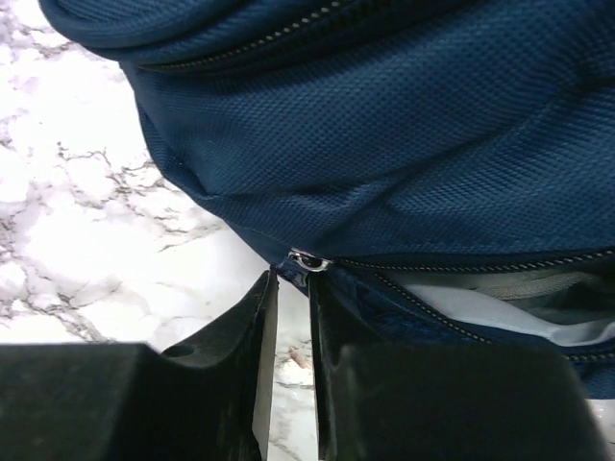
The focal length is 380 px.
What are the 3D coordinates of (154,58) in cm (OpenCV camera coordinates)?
(-3.0, -3.4, 7.3)

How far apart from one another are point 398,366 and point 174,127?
8.1cm

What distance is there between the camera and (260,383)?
8.9cm

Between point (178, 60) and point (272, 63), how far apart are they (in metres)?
0.02

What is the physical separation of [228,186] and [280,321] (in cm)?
13.7

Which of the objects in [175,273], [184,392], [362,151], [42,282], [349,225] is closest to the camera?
[184,392]

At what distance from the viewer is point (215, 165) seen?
0.285 feet

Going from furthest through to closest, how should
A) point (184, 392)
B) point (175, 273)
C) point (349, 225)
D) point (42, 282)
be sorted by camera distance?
point (42, 282), point (175, 273), point (349, 225), point (184, 392)

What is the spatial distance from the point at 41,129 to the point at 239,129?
31.8cm

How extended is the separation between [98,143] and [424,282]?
270 millimetres

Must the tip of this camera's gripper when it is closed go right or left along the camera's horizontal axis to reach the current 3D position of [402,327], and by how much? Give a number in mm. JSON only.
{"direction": "right", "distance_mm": 36}

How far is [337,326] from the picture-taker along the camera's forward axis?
3.60 inches

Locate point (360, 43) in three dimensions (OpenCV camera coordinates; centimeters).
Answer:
(0.8, -3.1, 6.1)

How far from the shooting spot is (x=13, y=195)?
12.21 inches

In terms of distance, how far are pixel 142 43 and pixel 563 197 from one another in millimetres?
83

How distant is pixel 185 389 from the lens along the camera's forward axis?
0.150 feet

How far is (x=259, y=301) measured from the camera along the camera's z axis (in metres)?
0.11

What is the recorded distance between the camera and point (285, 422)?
0.20m

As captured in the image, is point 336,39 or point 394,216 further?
point 394,216

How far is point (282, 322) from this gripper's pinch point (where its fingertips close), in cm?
6.8

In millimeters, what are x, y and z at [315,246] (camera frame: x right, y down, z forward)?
(1, 4, 100)

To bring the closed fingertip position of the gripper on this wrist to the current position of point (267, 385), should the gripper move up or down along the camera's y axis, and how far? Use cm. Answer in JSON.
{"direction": "down", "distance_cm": 2.3}

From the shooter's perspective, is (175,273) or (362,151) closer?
(362,151)

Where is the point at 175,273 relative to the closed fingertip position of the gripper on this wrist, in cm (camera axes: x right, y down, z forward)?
(-8.0, 0.6, 9.1)

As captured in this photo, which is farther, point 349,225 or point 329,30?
point 349,225

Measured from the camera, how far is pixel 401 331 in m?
0.12

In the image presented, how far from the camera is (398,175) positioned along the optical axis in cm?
7.5
